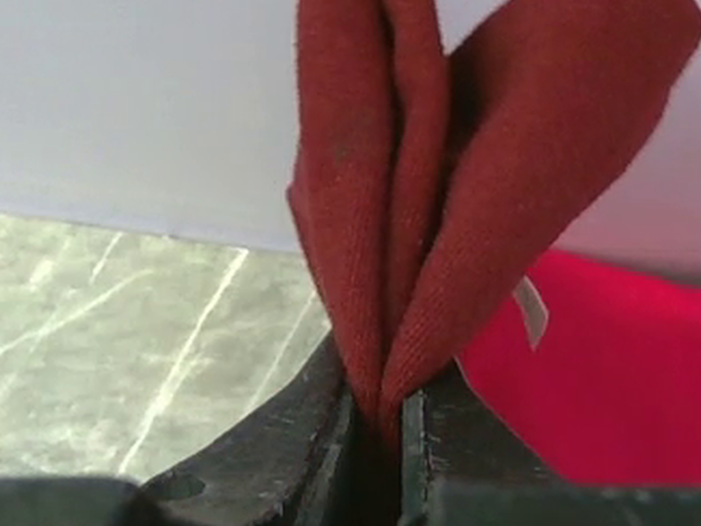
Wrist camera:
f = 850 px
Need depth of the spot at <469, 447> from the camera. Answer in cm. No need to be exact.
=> 9
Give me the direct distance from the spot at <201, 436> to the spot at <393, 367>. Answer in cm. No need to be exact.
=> 33
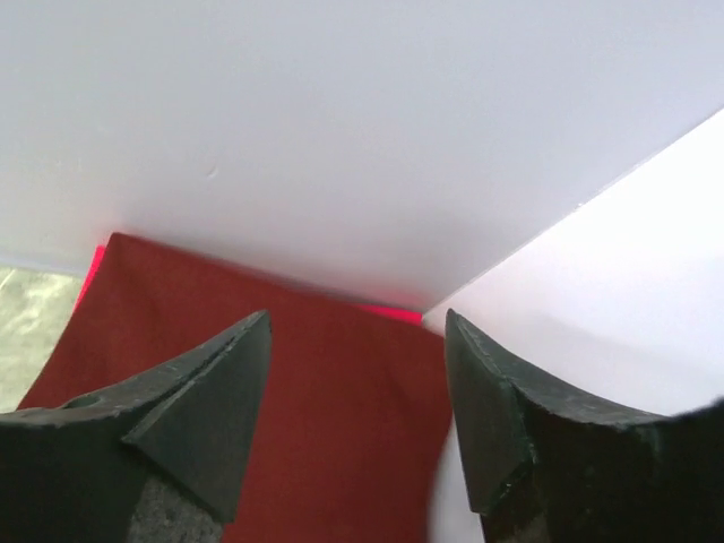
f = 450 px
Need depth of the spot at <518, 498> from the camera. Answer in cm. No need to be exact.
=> 7
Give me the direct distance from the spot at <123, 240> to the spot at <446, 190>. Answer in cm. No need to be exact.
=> 20
